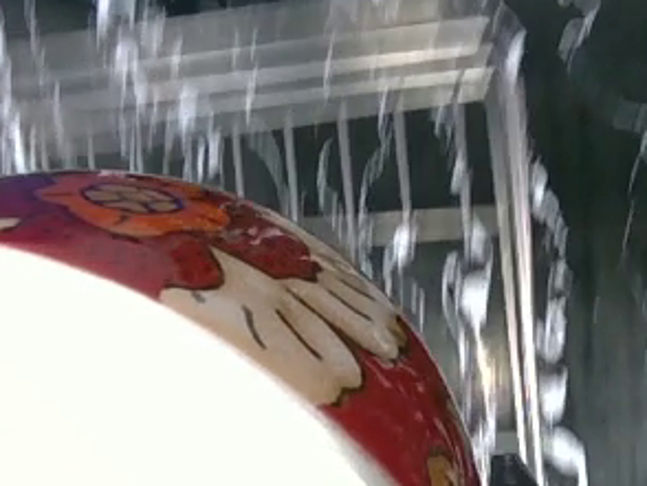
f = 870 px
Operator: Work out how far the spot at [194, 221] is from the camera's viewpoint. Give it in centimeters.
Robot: Somewhere near 10.8 cm.
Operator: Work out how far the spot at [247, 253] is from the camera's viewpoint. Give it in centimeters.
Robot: Somewhere near 10.5 cm.
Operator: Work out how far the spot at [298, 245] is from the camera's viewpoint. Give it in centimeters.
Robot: Somewhere near 11.7 cm.
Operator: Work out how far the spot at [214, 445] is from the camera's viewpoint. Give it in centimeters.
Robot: Somewhere near 14.7 cm.
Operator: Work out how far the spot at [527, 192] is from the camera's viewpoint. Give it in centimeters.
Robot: Somewhere near 41.4 cm.
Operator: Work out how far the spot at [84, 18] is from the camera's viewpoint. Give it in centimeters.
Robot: Somewhere near 55.0 cm.
